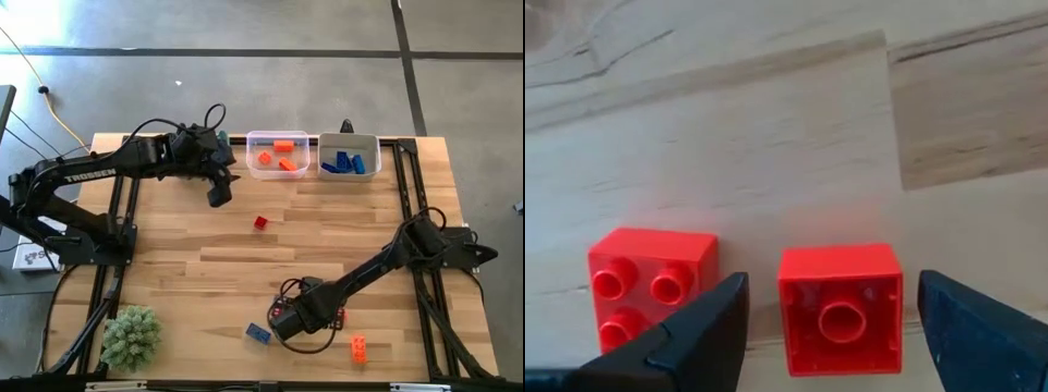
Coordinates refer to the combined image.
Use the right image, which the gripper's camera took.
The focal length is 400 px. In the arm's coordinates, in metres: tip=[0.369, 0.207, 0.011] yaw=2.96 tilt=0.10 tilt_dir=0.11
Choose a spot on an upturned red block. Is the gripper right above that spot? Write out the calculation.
Upturned red block: at (838, 307)
Where the gripper would land: (838, 286)
Error right in the picture ≈ 0.001 m
Error up in the picture ≈ -0.003 m
Picture right, in the arm's axes = (cos(yaw), sin(yaw)) = (cos(2.96), sin(2.96)) = (-0.984, 0.181)
Picture up, in the arm's axes = (-sin(yaw), cos(yaw)) = (-0.181, -0.984)
Move = error right · picture right + error up · picture up = 0.001 · (-0.984, 0.181) + (-0.003) · (-0.181, -0.984) = (0.000, 0.003) m
New position = tip + move = (0.369, 0.207) + (0.000, 0.003) = (0.369, 0.210) m
Length of the move = √(0.000² + 0.003²) = 0.003 m
Lined up (within 0.02 m)? 0.003 < 0.02, so yes
